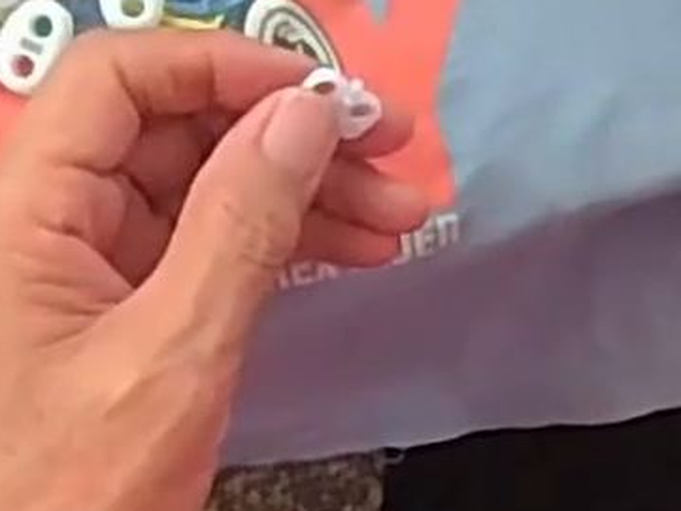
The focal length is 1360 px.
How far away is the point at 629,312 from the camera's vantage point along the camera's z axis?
1.245 feet

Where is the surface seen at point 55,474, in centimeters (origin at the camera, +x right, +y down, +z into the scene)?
(-5.1, 3.9, 24.7)

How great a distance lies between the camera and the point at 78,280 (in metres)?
0.25

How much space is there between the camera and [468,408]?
0.40 metres

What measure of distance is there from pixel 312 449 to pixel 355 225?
0.12m

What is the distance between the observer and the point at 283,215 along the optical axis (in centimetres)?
26.4

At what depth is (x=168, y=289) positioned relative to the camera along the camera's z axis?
0.25 metres

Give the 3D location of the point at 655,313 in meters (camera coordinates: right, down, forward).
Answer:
(0.088, 0.016, 0.379)

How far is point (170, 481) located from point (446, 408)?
158mm

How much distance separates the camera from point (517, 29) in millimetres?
326

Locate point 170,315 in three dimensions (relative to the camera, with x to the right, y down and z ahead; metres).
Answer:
(-0.031, 0.011, 0.252)

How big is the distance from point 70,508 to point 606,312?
7.28 inches

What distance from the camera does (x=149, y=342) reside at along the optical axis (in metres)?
0.25

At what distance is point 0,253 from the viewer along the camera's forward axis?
0.817 feet

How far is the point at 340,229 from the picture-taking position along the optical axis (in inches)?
11.55
